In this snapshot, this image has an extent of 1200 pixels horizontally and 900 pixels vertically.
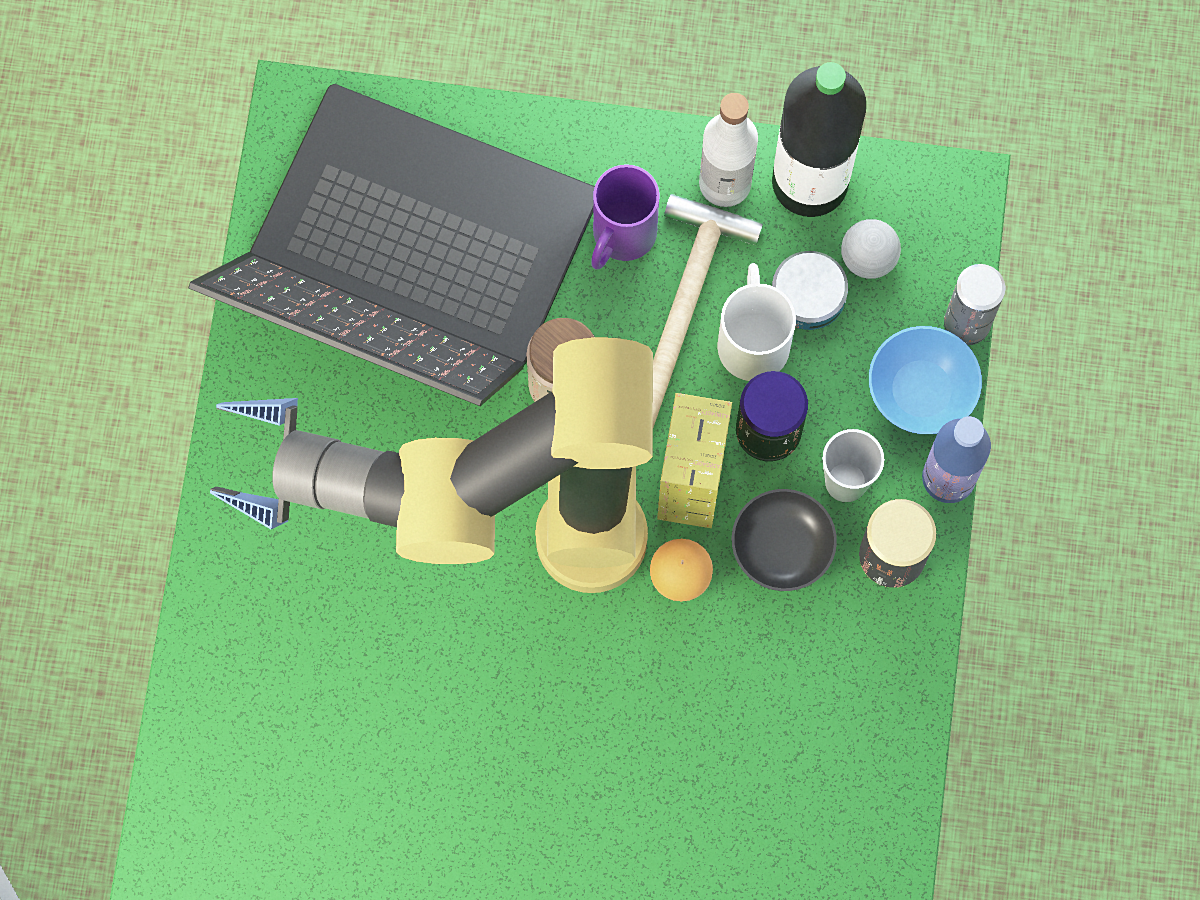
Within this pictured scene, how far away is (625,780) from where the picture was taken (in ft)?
10.827

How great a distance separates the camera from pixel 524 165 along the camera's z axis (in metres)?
3.478

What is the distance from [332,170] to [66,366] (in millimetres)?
1016

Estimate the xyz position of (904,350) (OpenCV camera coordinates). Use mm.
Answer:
(341, -112, 3417)

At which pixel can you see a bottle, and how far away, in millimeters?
(956,460), 3245 millimeters

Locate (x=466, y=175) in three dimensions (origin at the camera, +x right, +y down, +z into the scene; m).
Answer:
(-0.152, -0.313, 3.474)

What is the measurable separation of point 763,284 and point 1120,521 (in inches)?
44.95

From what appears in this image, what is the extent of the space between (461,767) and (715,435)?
456 mm

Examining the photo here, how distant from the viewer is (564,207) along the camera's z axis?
11.365 feet

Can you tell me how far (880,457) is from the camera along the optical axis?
130.02 inches

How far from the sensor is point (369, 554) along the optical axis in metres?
3.367

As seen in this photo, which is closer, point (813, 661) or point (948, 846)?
point (813, 661)

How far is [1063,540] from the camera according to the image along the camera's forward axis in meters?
4.295

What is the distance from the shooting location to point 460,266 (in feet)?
11.302

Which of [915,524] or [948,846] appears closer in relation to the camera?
[915,524]

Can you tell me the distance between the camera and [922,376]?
3420mm

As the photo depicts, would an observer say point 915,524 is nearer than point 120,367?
Yes

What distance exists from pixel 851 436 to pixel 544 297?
1.277 feet

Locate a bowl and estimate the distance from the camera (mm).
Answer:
(924, 379), 3419 mm
